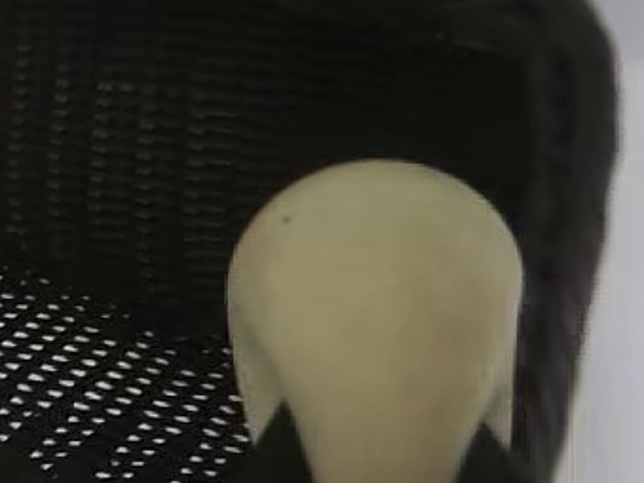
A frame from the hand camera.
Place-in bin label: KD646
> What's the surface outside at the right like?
plain, whitish-grey
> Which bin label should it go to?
KD646
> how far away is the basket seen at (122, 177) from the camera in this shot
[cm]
Approximately 33.8 centimetres
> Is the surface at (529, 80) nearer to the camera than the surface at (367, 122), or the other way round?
The surface at (529, 80)
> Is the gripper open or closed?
It can't be told from this view, as the jaws aren't clearly visible.
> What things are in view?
a pale rounded object, a black mesh basket
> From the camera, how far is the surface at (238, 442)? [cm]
Approximately 30.2 centimetres
